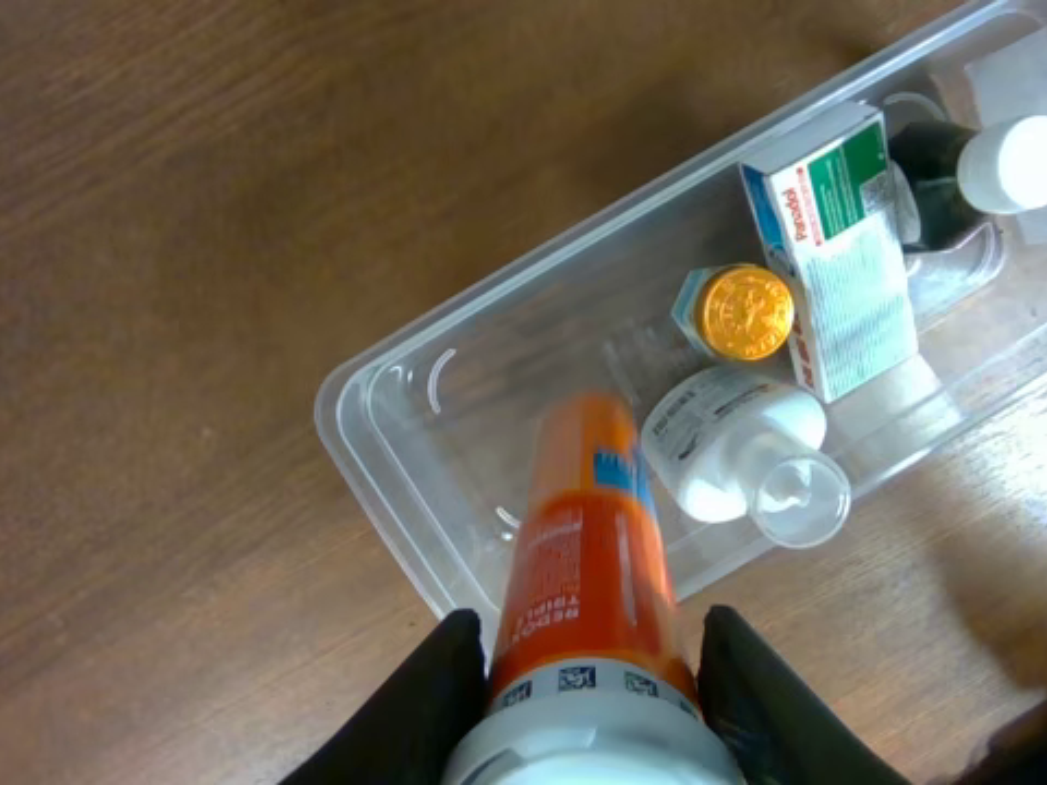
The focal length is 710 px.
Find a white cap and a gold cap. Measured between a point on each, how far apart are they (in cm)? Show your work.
White cap: at (1017, 166), depth ≈ 22.9 cm
Gold cap: at (744, 312), depth ≈ 28.7 cm
Offset across the image ≈ 8.8 cm
Depth offset = 28.7 - 22.9 = 5.8 cm
Straight-line distance = sqrt(offset across the image^2 + depth offset^2) = sqrt(8.8^2 + 5.8^2) = 10.5 cm
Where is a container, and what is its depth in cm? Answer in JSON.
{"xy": [430, 404], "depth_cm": 33.8}
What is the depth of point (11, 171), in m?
0.308
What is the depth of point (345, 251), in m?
0.325
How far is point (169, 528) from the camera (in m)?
0.334
